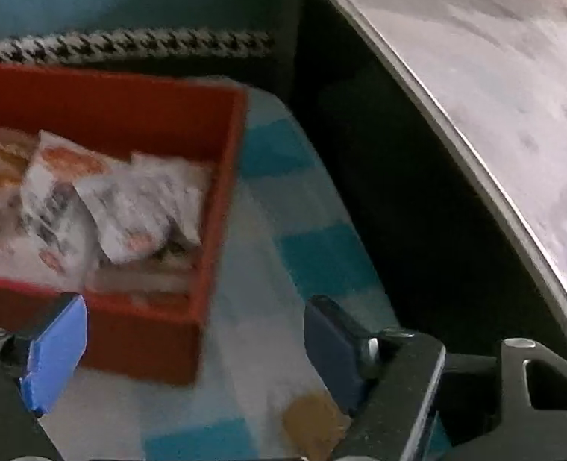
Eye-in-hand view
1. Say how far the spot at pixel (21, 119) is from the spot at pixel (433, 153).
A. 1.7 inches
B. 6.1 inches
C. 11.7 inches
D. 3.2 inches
C
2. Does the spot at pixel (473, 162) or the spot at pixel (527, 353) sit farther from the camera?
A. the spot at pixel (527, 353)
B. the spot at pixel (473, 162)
B
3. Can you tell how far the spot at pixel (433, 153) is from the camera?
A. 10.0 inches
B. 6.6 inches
A
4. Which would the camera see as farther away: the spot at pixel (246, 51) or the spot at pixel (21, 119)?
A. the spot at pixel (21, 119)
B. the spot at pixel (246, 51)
B
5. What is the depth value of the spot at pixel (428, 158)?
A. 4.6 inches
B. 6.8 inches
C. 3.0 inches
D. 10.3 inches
D
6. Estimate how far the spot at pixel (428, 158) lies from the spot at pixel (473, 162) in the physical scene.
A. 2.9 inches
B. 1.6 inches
B
